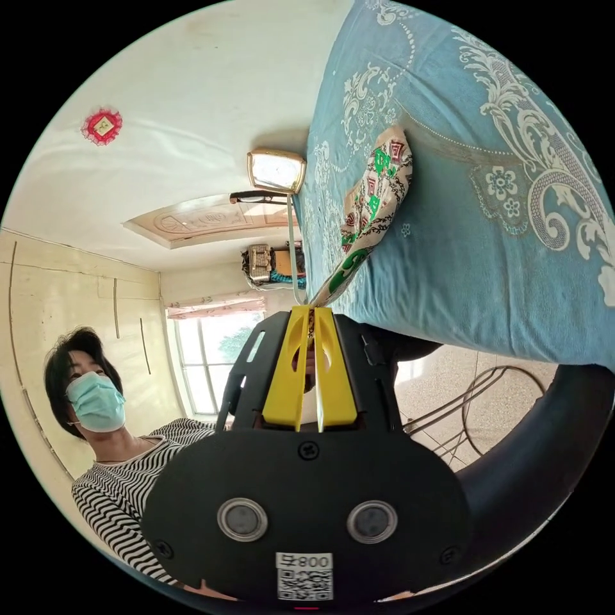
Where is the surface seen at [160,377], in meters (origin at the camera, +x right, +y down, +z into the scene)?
(-3.609, 1.576, 3.247)

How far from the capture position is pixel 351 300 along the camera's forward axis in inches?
24.25

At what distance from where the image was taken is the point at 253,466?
39mm

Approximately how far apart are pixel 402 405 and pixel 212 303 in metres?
3.927

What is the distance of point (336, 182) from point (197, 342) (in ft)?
15.598

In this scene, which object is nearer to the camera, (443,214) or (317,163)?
(443,214)

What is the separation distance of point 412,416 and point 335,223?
1533 mm

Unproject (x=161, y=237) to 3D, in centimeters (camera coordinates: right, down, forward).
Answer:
(-235.4, -115.6, 210.4)

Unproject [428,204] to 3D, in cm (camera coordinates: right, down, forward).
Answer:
(19.8, -18.0, 23.0)

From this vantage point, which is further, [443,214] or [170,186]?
[170,186]

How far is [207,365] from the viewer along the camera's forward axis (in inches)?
162.16

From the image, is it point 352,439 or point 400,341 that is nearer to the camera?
point 352,439

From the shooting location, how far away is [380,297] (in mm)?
421

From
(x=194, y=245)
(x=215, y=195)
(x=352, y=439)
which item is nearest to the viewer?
(x=352, y=439)

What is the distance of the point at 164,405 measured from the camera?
3.164 meters

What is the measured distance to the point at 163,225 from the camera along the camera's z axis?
5.824 ft

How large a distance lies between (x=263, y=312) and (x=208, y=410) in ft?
11.285

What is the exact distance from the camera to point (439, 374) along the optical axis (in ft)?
3.078

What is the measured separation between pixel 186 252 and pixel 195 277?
99.0 centimetres

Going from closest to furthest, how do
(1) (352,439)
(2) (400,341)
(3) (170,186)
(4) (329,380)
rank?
(1) (352,439), (4) (329,380), (2) (400,341), (3) (170,186)

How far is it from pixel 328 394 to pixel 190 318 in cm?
457.1

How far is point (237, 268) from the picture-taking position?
3.730 m

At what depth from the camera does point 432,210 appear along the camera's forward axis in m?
0.225
